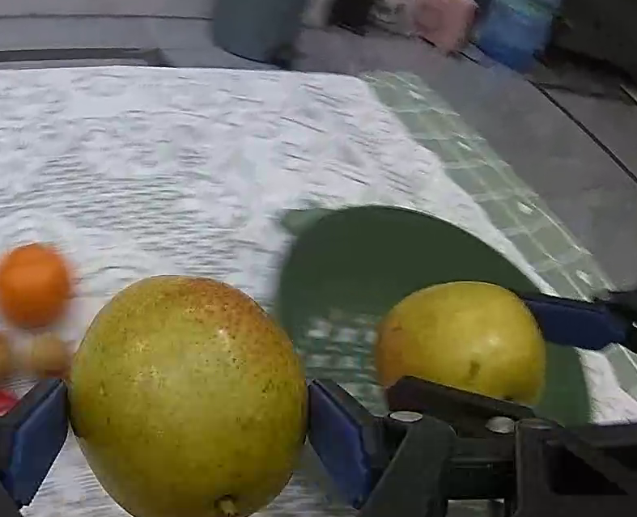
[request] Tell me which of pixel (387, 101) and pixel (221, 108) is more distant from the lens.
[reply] pixel (387, 101)
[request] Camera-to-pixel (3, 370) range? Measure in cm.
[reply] around 26.7 centimetres
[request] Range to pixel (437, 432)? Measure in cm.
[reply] around 10.2 centimetres
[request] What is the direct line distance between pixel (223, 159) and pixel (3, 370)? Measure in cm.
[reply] around 26.9 centimetres
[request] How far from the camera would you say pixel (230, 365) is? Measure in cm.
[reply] around 13.0 centimetres
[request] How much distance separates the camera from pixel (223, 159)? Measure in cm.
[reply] around 48.5 centimetres
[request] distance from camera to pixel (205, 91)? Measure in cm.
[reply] around 55.4 centimetres
